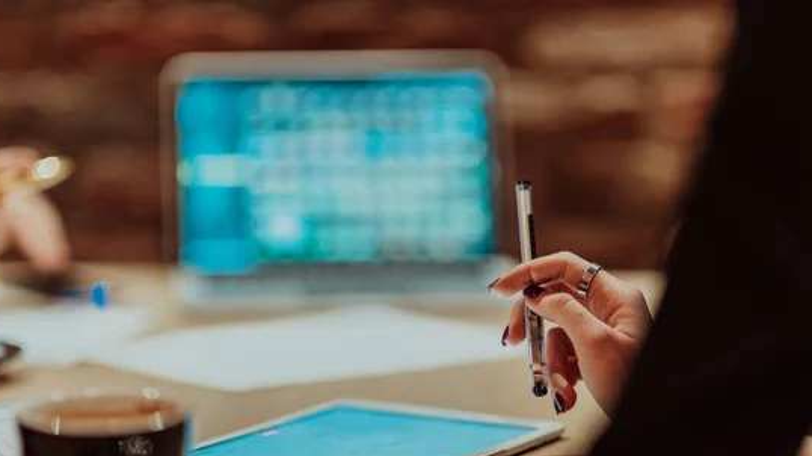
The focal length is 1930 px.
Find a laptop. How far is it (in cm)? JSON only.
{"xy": [334, 172], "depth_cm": 199.3}
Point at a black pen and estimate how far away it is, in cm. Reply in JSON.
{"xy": [530, 316], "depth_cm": 123.8}
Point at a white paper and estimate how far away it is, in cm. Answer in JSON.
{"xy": [310, 349], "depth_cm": 151.5}
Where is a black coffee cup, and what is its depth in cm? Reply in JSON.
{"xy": [103, 450], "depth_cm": 97.1}
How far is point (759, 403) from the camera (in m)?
0.862
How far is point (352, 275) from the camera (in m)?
1.967
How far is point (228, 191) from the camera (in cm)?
198.0
